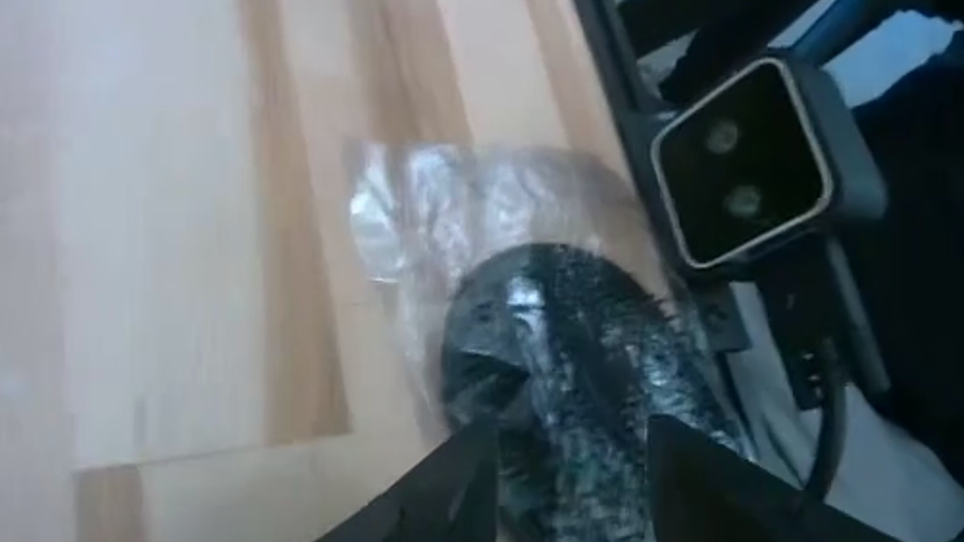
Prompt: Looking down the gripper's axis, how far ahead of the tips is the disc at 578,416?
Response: 2.4cm

